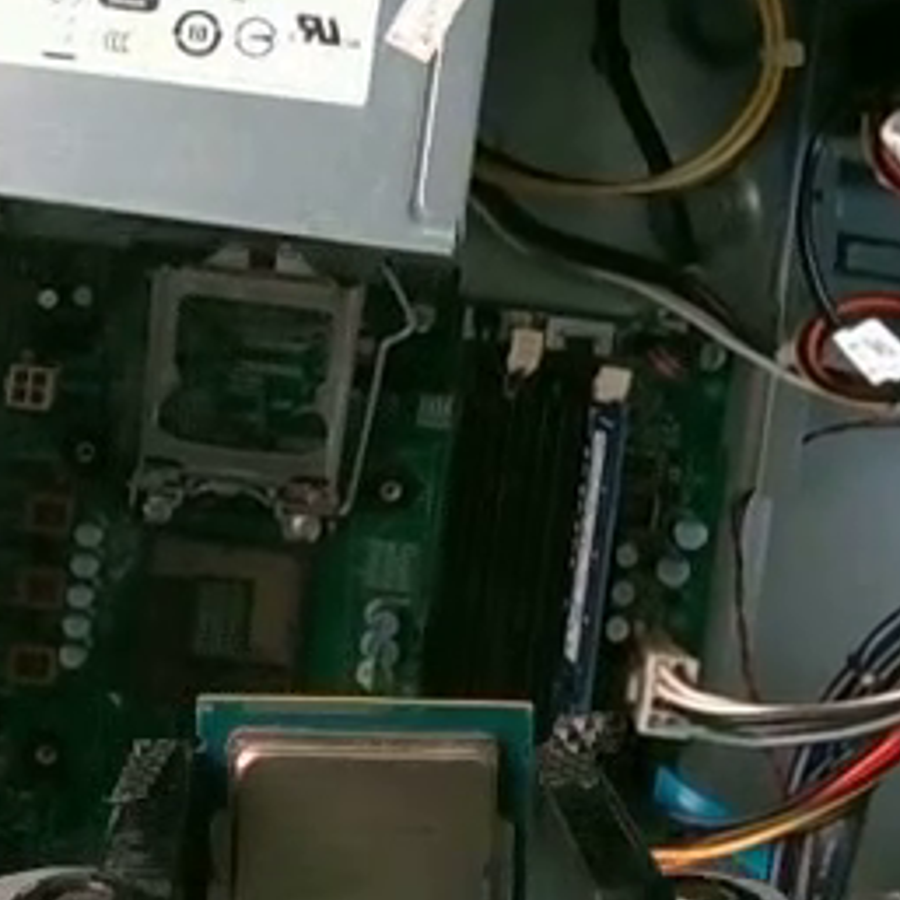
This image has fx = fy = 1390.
**Give your best guess for how wide the socket is. (in millimetres) Roughly is fine. Just the number.**
50

**Guess how far the socket is from the lens. (in millimetres) Roughly is fine. Just the number.**
340

**Need depth of the cpu from the camera. (in millimetres) Roughly is fine. Just the number.**
151

